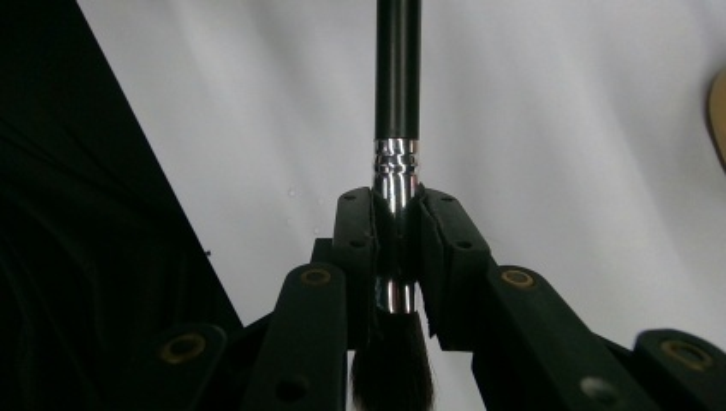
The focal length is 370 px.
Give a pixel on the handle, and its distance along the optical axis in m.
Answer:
[398, 71], 0.080 m

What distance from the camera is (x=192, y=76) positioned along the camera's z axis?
0.608ft

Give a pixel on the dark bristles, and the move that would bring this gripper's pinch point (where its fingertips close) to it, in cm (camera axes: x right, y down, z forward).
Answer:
[389, 379], offset (-0.3, 3.3, -2.9)

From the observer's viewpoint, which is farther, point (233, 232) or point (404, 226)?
point (233, 232)

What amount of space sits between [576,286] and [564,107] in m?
0.089

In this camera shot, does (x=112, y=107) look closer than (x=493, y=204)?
No

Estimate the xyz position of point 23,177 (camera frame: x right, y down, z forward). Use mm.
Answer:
(-254, -21, 277)

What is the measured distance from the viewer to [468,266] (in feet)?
0.235

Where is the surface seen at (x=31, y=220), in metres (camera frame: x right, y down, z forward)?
(-0.245, 0.011, 0.274)

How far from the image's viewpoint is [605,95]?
0.580 ft

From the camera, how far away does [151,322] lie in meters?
0.273

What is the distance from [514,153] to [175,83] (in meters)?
0.172

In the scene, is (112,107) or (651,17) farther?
(112,107)

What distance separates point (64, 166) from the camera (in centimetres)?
27.5

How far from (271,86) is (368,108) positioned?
50 millimetres

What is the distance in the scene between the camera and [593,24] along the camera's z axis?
17.4cm

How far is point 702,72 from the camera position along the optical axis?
17.4 centimetres

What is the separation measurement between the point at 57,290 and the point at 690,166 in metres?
0.399

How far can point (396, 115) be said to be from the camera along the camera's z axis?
0.081 metres
